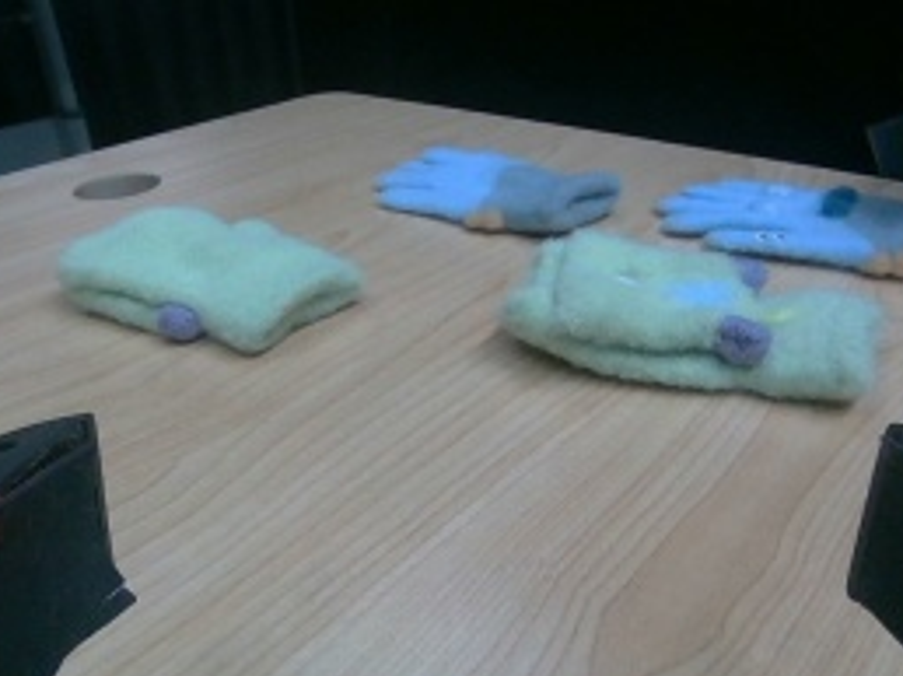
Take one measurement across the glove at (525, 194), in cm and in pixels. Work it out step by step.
Actual size ≈ 12.3 cm
Edge pixels: (379, 181), (613, 202)
Apparent size = √((613 - 379)² + (202 - 181)²) = 235 px
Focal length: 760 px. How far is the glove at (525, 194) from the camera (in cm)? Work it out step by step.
Depth = focal length · actual size / apparent size = 760 · 12.3 / 235 = 39.8 cm
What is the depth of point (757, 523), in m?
0.185
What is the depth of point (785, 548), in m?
0.178
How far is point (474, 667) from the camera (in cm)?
15.4
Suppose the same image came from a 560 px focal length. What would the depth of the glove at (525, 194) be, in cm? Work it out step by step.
Depth = focal length · actual size / apparent size = 560 · 12.3 / 235 = 29.3 cm
